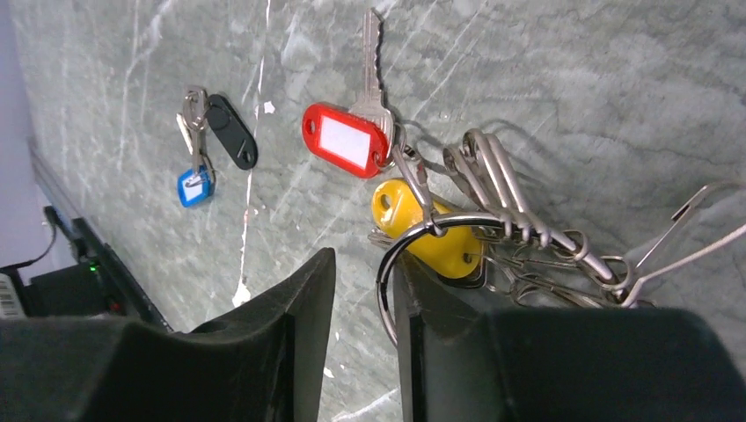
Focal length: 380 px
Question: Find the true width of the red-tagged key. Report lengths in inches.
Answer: About 0.9 inches, judging by the image.

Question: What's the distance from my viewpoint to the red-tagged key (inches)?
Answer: The red-tagged key sits about 6.0 inches away.

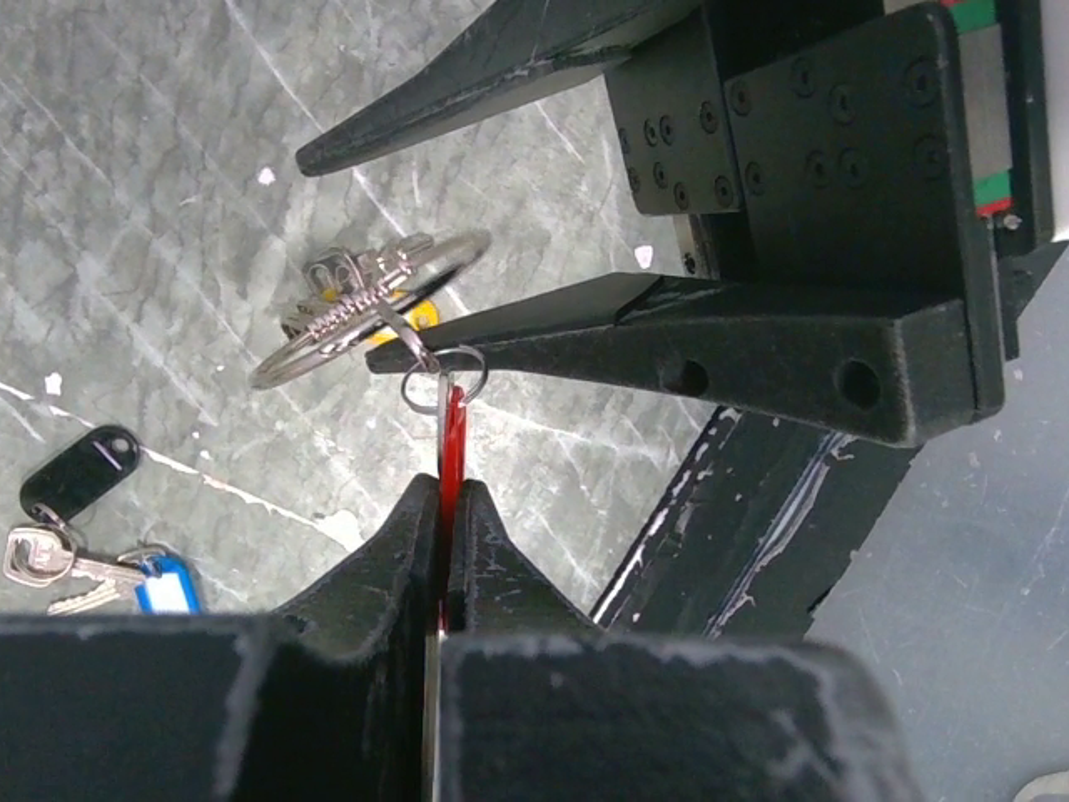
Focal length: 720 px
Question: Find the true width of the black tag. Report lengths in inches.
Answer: About 0.8 inches, judging by the image.

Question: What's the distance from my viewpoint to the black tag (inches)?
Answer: The black tag sits about 10.9 inches away.

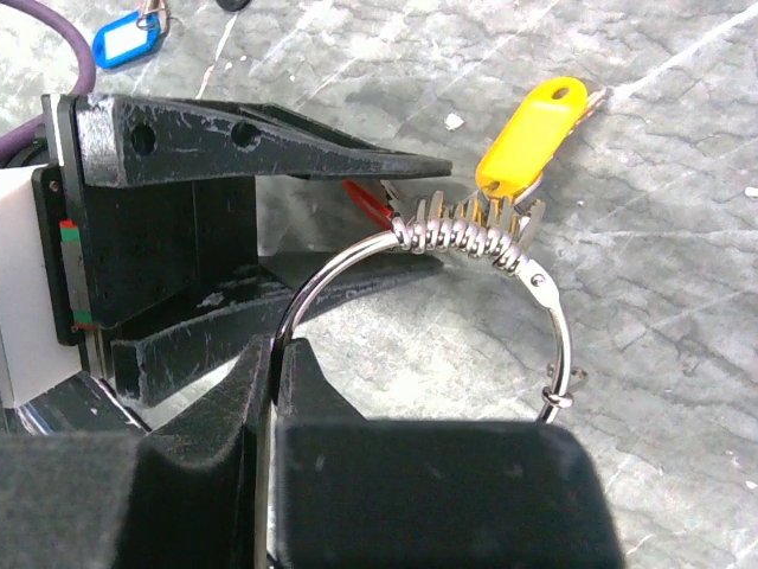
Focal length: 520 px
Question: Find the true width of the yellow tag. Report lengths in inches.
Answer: About 0.7 inches, judging by the image.

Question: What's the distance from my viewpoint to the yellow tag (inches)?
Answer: The yellow tag sits about 6.6 inches away.

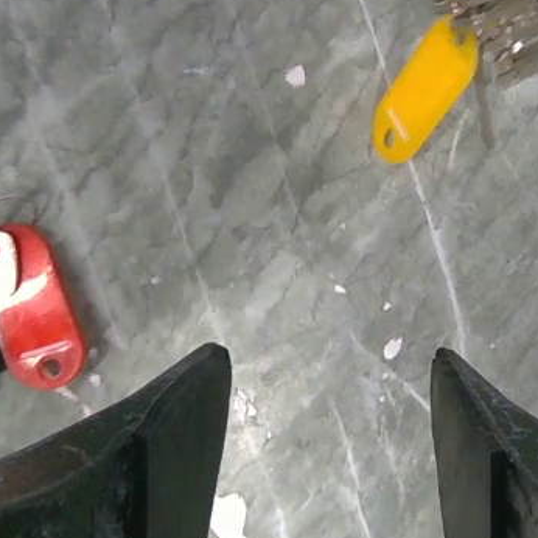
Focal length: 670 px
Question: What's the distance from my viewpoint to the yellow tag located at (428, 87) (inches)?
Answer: The yellow tag located at (428, 87) sits about 8.1 inches away.

